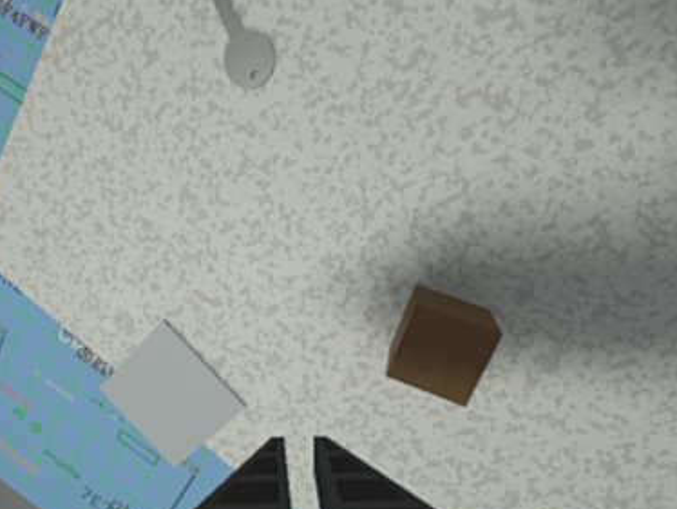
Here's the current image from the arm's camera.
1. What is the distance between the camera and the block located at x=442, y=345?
Maybe 8.2 in.
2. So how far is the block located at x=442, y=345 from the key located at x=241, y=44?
6.7 in or so.
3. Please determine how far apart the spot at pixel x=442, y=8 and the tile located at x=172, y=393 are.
The distance is about 9.7 in.
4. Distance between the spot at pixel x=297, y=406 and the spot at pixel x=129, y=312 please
About 4.7 in apart.
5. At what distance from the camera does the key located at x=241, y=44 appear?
It's roughly 9.2 in from the lens.
